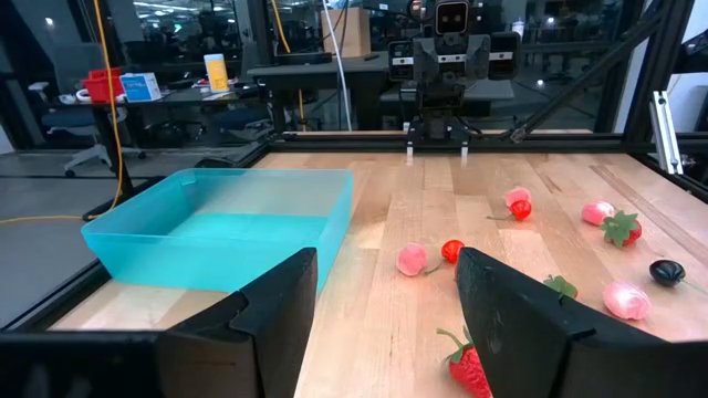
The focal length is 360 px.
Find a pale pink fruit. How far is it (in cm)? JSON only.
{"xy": [412, 260], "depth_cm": 36.4}
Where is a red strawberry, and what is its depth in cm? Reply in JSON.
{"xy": [621, 226], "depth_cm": 38.8}
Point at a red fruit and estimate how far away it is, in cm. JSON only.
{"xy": [520, 208], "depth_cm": 45.4}
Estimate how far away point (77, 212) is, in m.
2.56
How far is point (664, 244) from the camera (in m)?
0.39
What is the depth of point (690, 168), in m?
0.65
